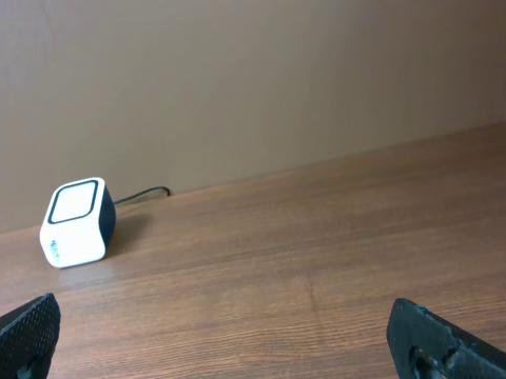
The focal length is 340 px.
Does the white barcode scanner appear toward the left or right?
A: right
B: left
B
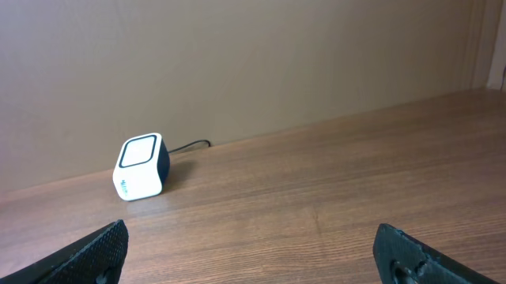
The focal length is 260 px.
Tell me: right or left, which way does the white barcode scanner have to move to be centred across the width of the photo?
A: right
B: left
A
